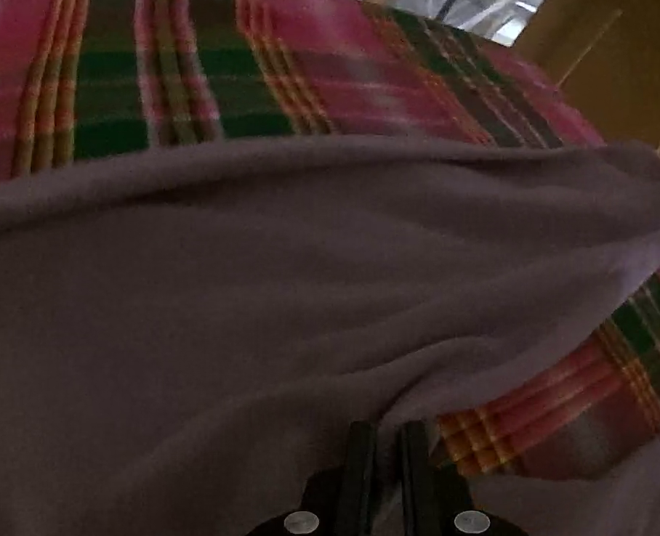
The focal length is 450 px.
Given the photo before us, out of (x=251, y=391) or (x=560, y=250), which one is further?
(x=560, y=250)

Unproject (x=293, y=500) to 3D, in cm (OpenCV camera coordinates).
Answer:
(-1.2, 6.7, 11.9)

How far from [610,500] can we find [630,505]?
0.063ft

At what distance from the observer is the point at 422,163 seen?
218 mm

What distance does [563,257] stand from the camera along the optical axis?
0.211m

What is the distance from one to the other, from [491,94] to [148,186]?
0.318 meters

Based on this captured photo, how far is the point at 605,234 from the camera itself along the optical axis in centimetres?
23.6

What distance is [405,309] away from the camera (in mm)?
170

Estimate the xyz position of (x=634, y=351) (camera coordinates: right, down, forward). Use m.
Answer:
(0.187, 0.048, 0.227)

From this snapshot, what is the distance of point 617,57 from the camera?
118.6cm

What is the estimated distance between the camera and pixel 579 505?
0.147m

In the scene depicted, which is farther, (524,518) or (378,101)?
(378,101)

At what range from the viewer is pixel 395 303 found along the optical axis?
17.0cm

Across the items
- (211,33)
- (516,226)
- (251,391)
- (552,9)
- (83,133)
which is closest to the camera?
(251,391)

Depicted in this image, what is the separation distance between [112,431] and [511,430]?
0.492 ft

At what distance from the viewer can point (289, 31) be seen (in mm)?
299

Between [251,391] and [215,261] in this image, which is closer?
[251,391]

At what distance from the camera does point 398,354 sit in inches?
6.24

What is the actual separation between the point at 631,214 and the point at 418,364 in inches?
8.23

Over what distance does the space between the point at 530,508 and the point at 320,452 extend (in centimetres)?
8.9

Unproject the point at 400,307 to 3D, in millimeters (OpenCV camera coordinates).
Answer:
(27, 15, 170)

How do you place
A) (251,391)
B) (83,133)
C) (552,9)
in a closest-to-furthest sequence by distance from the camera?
(251,391) < (83,133) < (552,9)

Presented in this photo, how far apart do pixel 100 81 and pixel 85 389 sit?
174 mm
